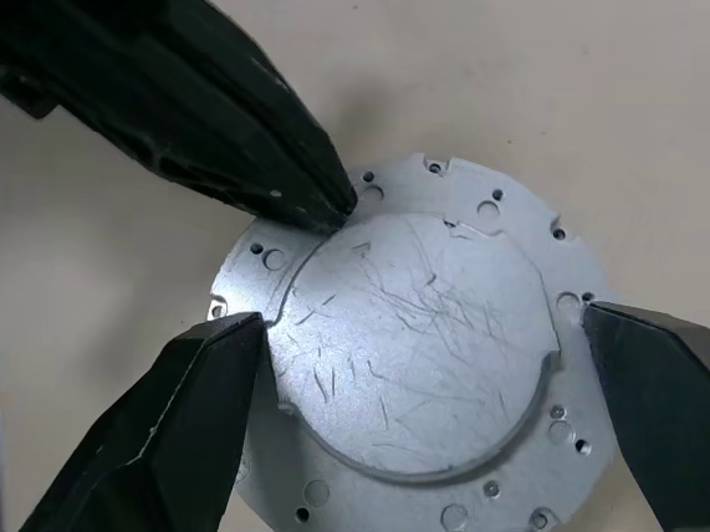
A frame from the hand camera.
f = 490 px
[request] In the actual world, the round silver disc at (415, 347) is how far from the surface at (310, 436)?
1: 6.7 cm 2: 1.6 cm 3: 2.6 cm 4: 4.2 cm
[reply] 3
[request] I want to know how far the round silver disc at (415, 347) is from the camera.
1: 35.4 cm 2: 22.8 cm 3: 14.7 cm 4: 9.4 cm
[reply] 4
[request] Find the depth of the surface at (394, 260).
1: 10.0 cm 2: 14.4 cm
[reply] 1
[request] For the log: distance between the surface at (394, 260) and the surface at (684, 455)?
1: 3.3 cm 2: 10.2 cm 3: 1.8 cm 4: 5.8 cm
[reply] 4
[request] Depth of the surface at (637, 436) from the viewer?
1: 17.9 cm 2: 5.2 cm 3: 7.8 cm 4: 11.9 cm
[reply] 3
